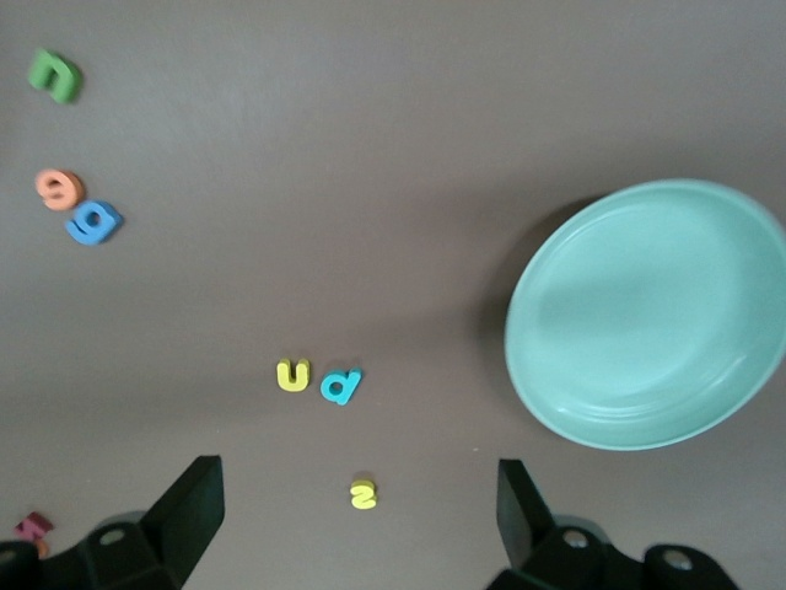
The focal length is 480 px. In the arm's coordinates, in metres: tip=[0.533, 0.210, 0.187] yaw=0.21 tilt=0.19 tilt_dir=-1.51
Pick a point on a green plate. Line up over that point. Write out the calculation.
Green plate: pixel (645, 314)
Where the gripper would land: (385, 299)
Error right in the image ≈ 0.188 m
Error up in the image ≈ -0.010 m
Image right, in the arm's axes = (cos(yaw), sin(yaw)) = (cos(0.21), sin(0.21)) = (0.978, 0.208)
Image up, in the arm's axes = (-sin(yaw), cos(yaw)) = (-0.208, 0.978)
Move = error right × image right + error up × image up = 0.188 × (0.978, 0.208) + (-0.010) × (-0.208, 0.978) = (0.186, 0.029) m
Target = tip + move = (0.533, 0.210) + (0.186, 0.029) = (0.719, 0.239) m
Distance to move = √(0.186² + 0.029²) = 0.188 m
Lined up already (within 0.02 m)? 0.188 ≥ 0.02, so no
